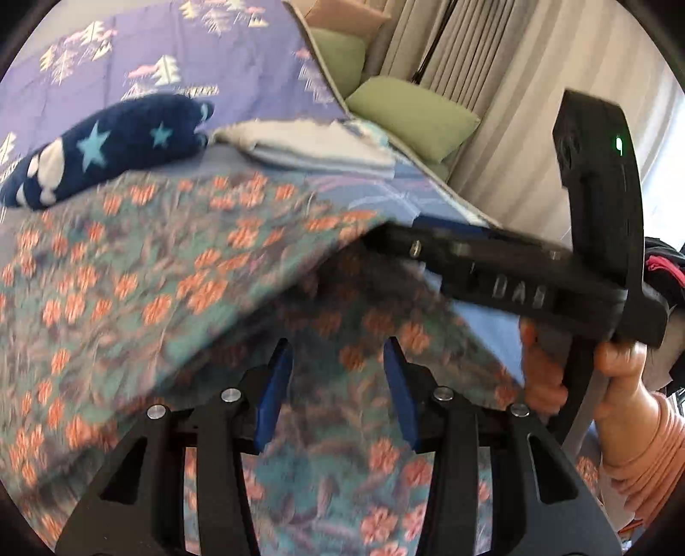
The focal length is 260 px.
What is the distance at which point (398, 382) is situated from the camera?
0.300 ft

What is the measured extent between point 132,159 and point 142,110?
0.191 ft

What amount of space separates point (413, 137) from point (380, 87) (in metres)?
0.35

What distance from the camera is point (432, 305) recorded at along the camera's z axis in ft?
0.60

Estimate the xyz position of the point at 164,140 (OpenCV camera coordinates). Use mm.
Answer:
(-192, -152, 212)

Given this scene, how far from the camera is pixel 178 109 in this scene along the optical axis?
205mm

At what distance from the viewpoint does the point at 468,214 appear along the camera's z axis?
0.51m

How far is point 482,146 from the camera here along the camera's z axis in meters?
0.91

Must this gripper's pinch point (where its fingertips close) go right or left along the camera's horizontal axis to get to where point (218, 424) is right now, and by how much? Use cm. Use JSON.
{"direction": "left", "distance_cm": 3.4}

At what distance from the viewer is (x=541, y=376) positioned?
10.6 cm

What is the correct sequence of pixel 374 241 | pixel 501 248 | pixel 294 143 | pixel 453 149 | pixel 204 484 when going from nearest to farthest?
pixel 204 484 → pixel 501 248 → pixel 374 241 → pixel 294 143 → pixel 453 149

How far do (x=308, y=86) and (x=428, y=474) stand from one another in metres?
1.01

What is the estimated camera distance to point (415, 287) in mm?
190

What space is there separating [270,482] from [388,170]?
38.2 centimetres

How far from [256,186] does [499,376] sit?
0.848ft

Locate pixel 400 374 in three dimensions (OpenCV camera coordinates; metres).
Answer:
(0.022, 0.035, 0.091)

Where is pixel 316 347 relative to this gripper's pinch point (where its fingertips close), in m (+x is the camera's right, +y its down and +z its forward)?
(-0.013, 0.005, 0.018)

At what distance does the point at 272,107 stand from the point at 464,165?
84.6cm

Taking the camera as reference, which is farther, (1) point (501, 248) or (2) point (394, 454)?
(2) point (394, 454)

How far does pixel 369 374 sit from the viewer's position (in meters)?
0.14

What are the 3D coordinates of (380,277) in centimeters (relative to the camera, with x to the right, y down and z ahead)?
(3.0, -0.1, 19.4)

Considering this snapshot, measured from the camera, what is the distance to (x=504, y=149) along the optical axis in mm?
845

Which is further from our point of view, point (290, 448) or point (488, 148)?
point (488, 148)

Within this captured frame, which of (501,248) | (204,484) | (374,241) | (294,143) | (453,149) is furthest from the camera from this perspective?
(453,149)

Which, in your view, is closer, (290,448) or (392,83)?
(290,448)

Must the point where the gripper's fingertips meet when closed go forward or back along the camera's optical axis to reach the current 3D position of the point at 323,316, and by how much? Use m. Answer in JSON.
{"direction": "forward", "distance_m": 0.033}

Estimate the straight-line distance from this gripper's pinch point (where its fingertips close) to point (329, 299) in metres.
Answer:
0.05
